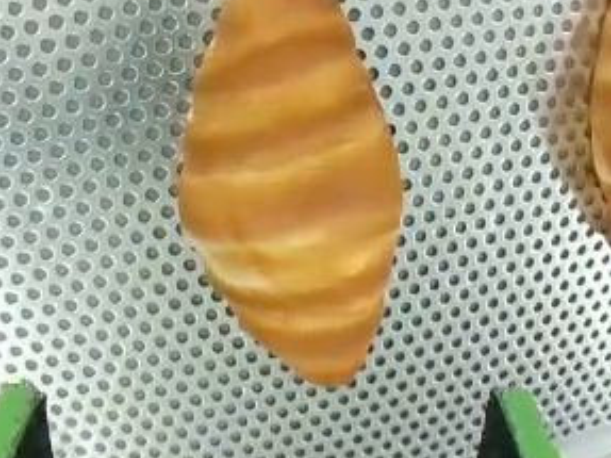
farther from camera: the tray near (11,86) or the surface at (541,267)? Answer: The surface at (541,267).
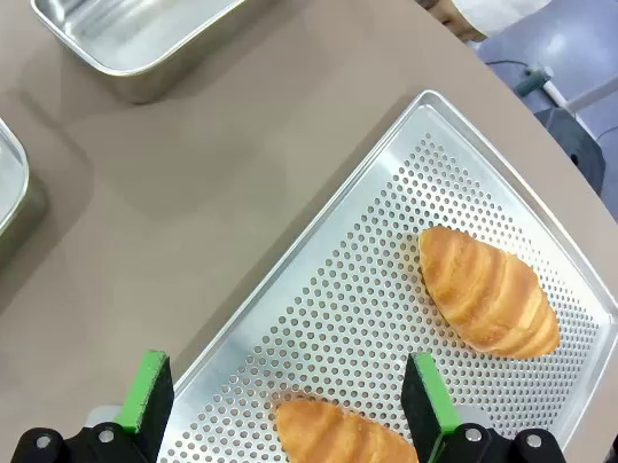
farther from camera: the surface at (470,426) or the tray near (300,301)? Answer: The tray near (300,301).
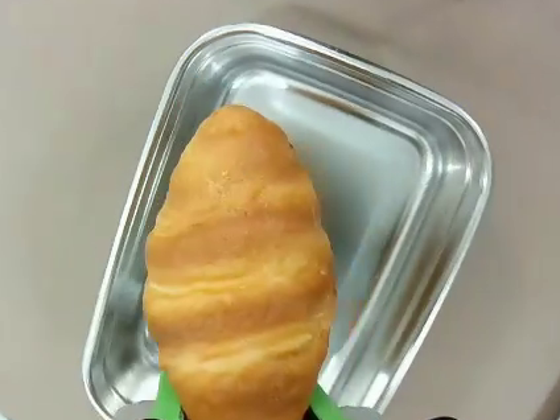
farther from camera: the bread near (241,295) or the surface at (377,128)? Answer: The surface at (377,128).
